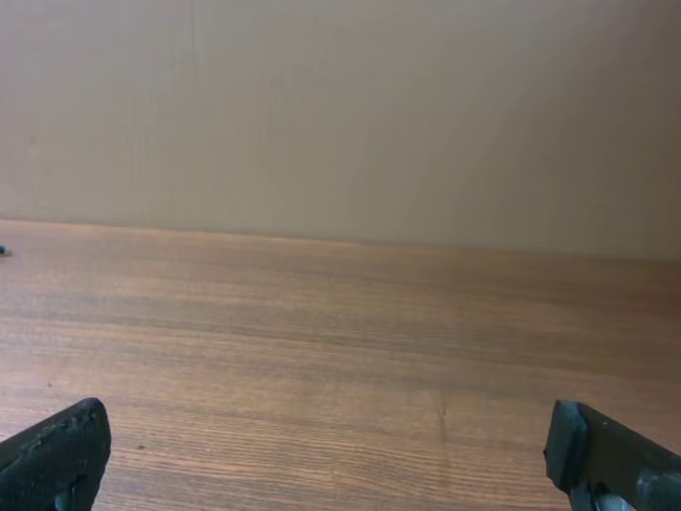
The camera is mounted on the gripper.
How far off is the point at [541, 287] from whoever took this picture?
21.1 inches
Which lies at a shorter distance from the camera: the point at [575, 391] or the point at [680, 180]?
the point at [575, 391]
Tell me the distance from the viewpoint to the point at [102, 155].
24.1 inches
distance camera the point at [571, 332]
18.0 inches
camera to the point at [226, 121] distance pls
22.9 inches
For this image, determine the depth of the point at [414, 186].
23.7 inches
